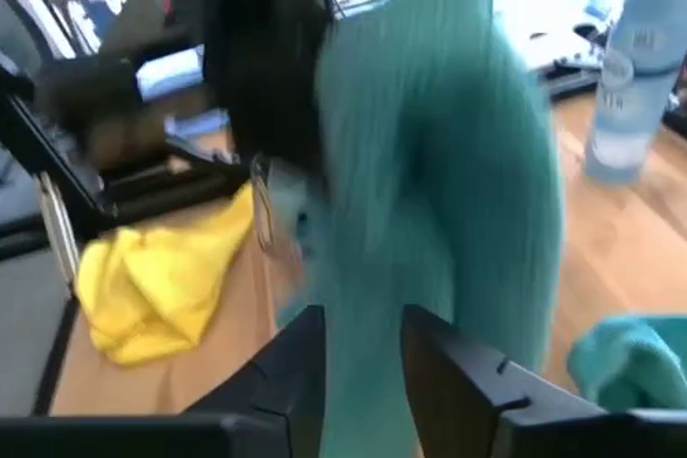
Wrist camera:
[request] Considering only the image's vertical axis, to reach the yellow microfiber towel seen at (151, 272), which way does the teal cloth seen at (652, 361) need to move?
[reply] up
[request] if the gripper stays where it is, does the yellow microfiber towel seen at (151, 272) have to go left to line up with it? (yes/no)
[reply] no
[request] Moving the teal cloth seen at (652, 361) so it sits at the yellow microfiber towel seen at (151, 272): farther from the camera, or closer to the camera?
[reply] farther
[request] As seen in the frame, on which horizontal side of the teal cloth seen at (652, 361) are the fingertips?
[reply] left
